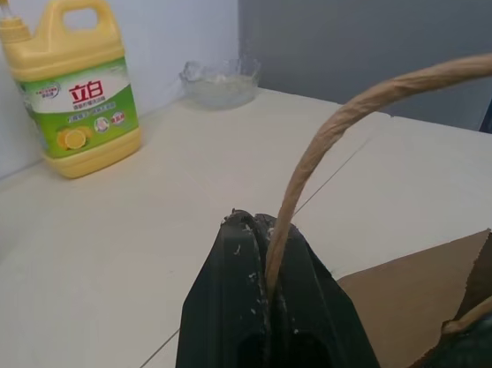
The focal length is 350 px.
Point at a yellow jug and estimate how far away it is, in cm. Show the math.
Pixel: (70, 73)
Edges: (19, 87), (122, 43)
Size in pixels = sqrt((122 - 19)^2 + (87 - 43)^2) = 112 px
Actual size: about 14.6 cm
Distance = focal length * actual size / size in pixels = 350 * 14.6 / 112 = 45.6 cm
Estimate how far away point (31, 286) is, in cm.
35.5
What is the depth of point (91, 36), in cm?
45.5
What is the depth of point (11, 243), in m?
0.414
